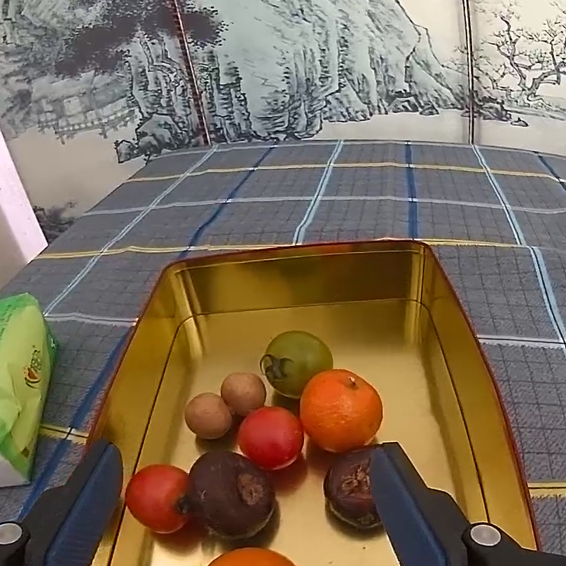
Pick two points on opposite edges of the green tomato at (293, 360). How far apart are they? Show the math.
Physical size ≈ 3.5 cm
Edges: (269, 382), (319, 338)
Apparent size = √((319 − 269)² + (382 − 338)²) = 67 px
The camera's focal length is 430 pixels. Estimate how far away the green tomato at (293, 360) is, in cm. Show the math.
Depth = focal length × physical size ÷ apparent size = 430 × 3.5 ÷ 67 = 22.5 cm
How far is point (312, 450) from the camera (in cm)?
21.3
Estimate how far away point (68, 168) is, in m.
0.858
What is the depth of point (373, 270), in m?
0.275
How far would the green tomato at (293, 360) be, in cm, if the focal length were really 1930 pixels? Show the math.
Depth = focal length × physical size ÷ apparent size = 1930 × 3.5 ÷ 67 = 100.8 cm
